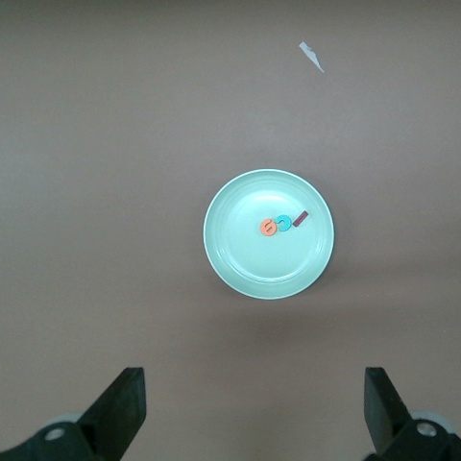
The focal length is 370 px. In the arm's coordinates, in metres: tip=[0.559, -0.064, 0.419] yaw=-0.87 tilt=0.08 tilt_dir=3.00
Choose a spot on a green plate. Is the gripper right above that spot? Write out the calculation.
Green plate: pixel (273, 266)
Spot straight below the gripper: (289, 236)
Offset right in the picture ≈ -0.025 m
Offset up in the picture ≈ -0.047 m
Picture right, in the arm's axes = (cos(yaw), sin(yaw)) = (cos(-0.87), sin(-0.87)) = (0.645, -0.764)
Picture up, in the arm's axes = (-sin(yaw), cos(yaw)) = (0.764, 0.645)
Move = offset right × picture right + offset up × picture up = -0.025 × (0.645, -0.764) + (-0.047) × (0.764, 0.645) = (-0.052, -0.011) m
New position = tip + move = (0.559, -0.064) + (-0.052, -0.011) = (0.507, -0.075) m
Distance to move = √((-0.052)² + (-0.011)²) = 0.053 m
Lined up (within 0.02 m)? 0.053 ≥ 0.02, so no
